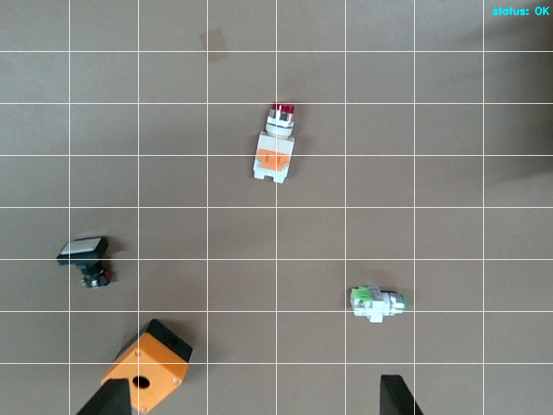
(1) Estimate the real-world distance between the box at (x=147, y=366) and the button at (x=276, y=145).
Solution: Just about 302 millimeters.
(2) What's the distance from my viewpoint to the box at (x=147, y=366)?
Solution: The depth is 499 millimeters.
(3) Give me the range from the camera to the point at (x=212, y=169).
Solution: Close to 483 millimeters.
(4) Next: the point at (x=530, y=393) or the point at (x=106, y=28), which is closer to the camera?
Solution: The point at (x=106, y=28) is nearer.
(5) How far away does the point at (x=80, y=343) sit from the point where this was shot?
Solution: About 569 millimeters from the camera.
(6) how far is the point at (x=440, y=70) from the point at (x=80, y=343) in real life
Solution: Somewhere around 560 millimeters.
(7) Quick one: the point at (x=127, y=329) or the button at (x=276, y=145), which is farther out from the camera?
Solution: The point at (x=127, y=329) is deeper.
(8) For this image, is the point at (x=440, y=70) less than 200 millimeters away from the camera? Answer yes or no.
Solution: no
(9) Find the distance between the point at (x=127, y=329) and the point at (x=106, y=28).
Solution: Just about 365 millimeters.
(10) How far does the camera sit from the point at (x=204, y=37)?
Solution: About 437 millimeters.
